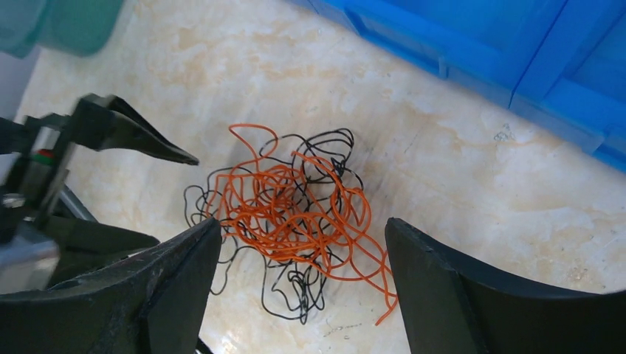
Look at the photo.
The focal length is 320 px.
### How far must the arm move sideways so the gripper is aligned with the blue bin located at (570,94)? Answer in a sentence.
The left/right displacement of the blue bin located at (570,94) relative to the tool tip is 119mm right.

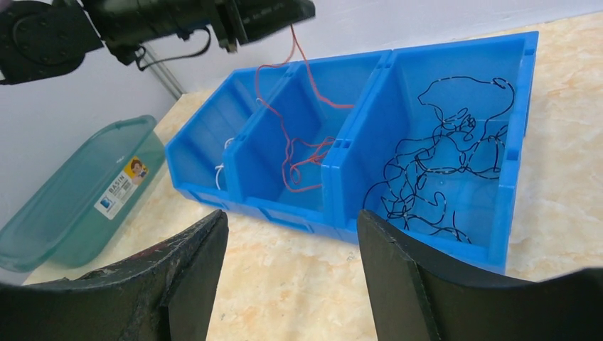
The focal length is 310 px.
### How far must the arm move sideways so the gripper is aligned with the blue bin located at (455,82)? Answer in a sentence.
The left/right displacement of the blue bin located at (455,82) relative to the tool tip is 192mm right.

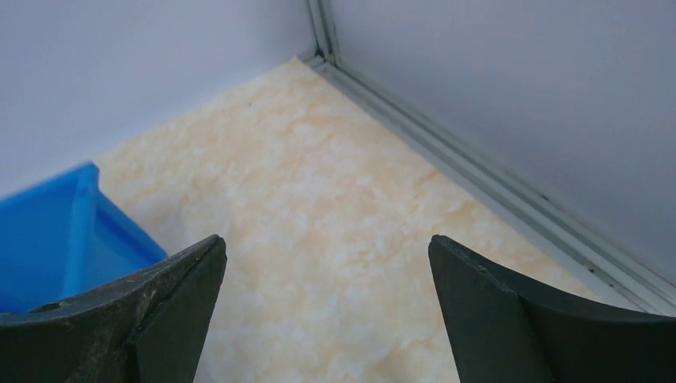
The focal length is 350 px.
### How far must the arm move sideways so the gripper is aligned with the blue bin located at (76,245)? Answer in a sentence.
The left/right displacement of the blue bin relative to the tool tip is 167mm left.

